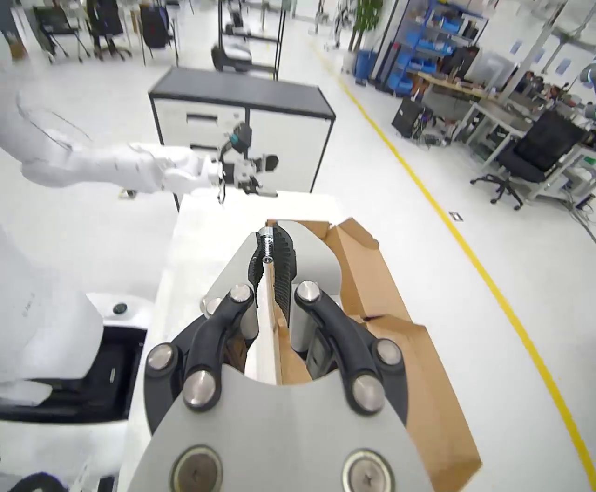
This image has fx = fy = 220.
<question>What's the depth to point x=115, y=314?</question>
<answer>0.77 m</answer>
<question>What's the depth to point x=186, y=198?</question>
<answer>0.77 m</answer>
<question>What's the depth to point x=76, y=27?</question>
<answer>2.93 m</answer>
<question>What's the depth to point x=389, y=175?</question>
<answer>2.46 m</answer>
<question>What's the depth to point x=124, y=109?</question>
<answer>2.30 m</answer>
